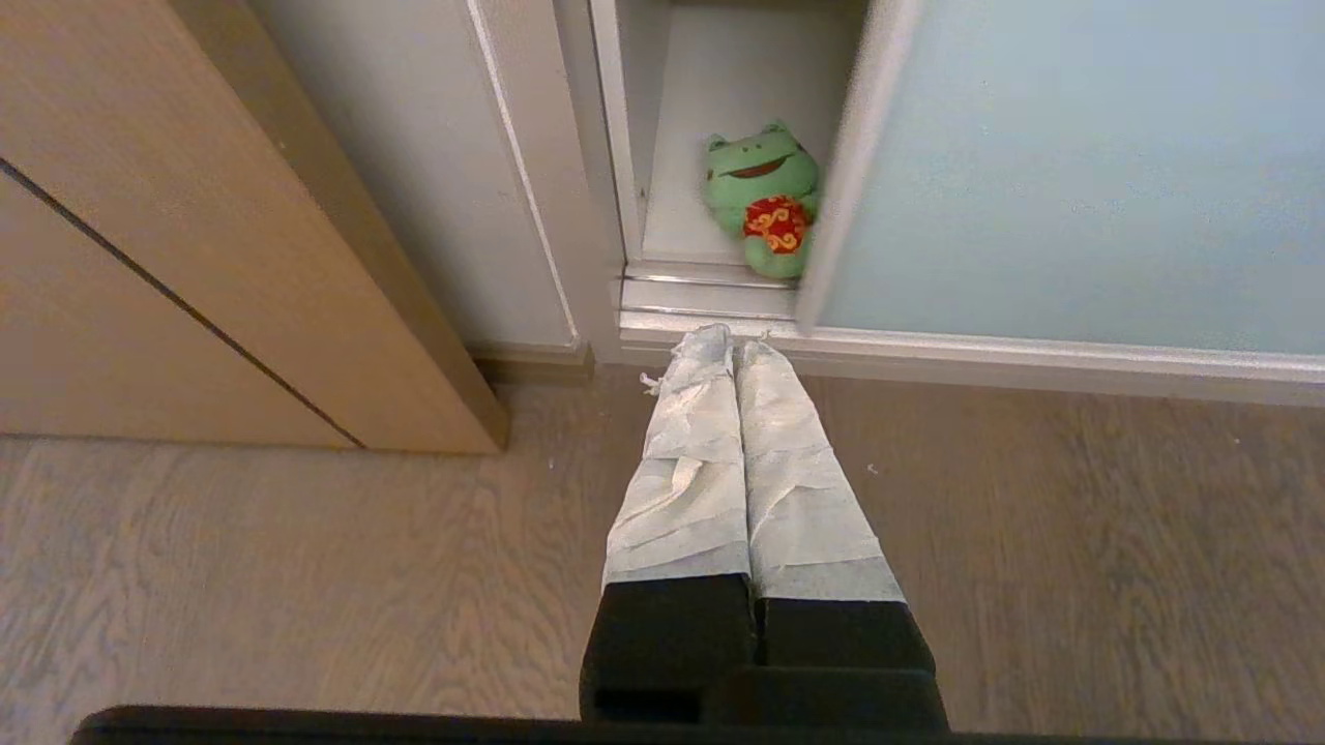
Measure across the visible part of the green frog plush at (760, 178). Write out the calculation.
Physical size: about 17.0 cm
Edges: (753, 271), (765, 126)
Size in the image = sqrt((765 - 753)^2 + (271 - 126)^2) = 145 px
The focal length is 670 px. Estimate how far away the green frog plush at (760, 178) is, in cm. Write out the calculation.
Distance from the camera = focal length * physical size / size in the image = 670 * 17.0 / 145 = 78.6 cm
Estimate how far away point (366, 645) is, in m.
0.682
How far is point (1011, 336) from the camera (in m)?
0.734
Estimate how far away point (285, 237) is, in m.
0.378
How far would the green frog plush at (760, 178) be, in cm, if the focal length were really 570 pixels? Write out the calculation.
Distance from the camera = focal length * physical size / size in the image = 570 * 17.0 / 145 = 66.8 cm
